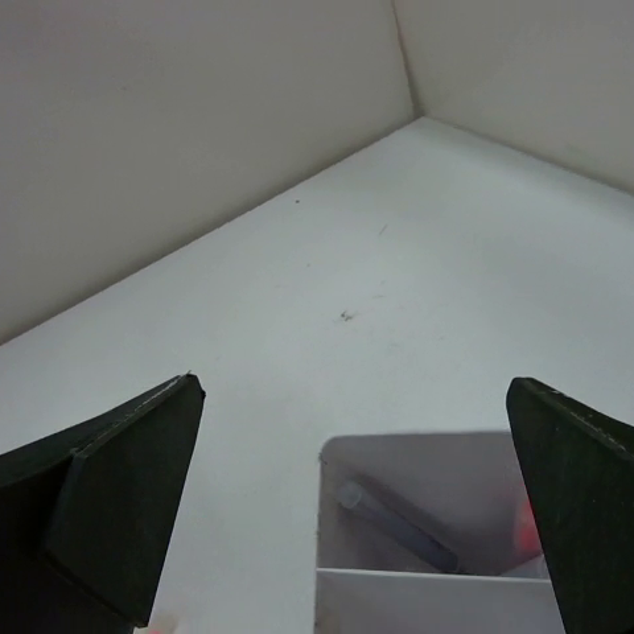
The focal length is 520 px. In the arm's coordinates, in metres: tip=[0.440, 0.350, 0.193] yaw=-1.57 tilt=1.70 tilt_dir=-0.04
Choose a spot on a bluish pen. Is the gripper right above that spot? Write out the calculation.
Bluish pen: pixel (395, 522)
Spot straight below the gripper: (461, 620)
Gap right in the image ≈ -0.015 m
Gap up in the image ≈ 0.016 m
Image right, in the arm's axes = (cos(yaw), sin(yaw)) = (cos(-1.57), sin(-1.57)) = (0.001, -1.000)
Image up, in the arm's axes = (-sin(yaw), cos(yaw)) = (1.000, 0.001)
Move = gap right · image right + gap up · image up = -0.015 · (0.001, -1.000) + 0.016 · (1.000, 0.001) = (0.016, 0.015) m
Target = tip + move = (0.440, 0.350) + (0.016, 0.015) = (0.456, 0.365) m
Length of the move = √(0.016² + 0.015²) = 0.022 m
Lined up (within 0.02 m)? 0.022 ≥ 0.02, so no
